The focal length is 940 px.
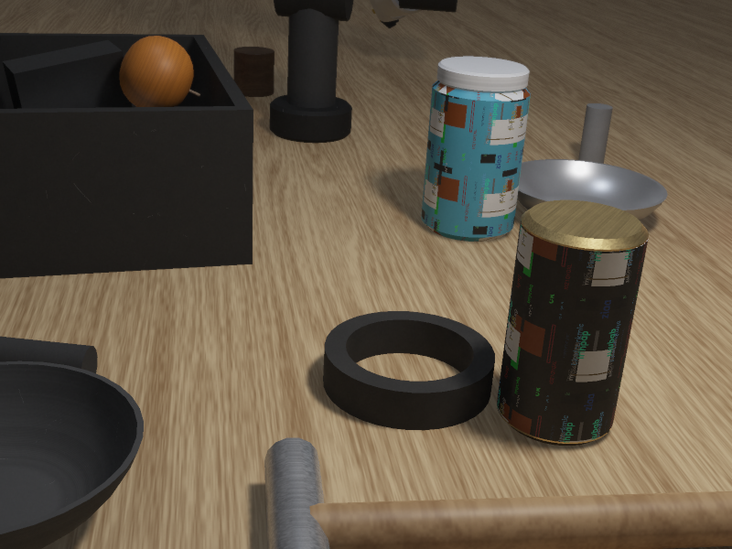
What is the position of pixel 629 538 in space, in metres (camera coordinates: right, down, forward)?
(0.119, 0.119, 0.423)

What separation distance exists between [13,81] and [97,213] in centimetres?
17.1

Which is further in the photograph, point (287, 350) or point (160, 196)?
point (160, 196)

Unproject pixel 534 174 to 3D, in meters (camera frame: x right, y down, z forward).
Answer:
(0.161, -0.095, 0.891)

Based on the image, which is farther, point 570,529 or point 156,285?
point 156,285

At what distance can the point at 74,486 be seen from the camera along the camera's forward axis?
1.476ft

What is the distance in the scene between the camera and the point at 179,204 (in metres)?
0.682

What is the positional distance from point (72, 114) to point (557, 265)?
0.354 meters

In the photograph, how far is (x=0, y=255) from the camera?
662 mm

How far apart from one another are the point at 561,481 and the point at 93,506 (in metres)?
0.233

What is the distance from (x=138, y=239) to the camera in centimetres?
68.4

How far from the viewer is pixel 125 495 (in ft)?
1.487

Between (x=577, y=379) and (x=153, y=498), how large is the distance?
8.81 inches

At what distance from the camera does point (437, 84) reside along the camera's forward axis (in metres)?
0.761

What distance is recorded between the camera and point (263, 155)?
97.9cm

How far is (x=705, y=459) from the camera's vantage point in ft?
1.669

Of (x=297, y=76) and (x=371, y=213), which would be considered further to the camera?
(x=297, y=76)

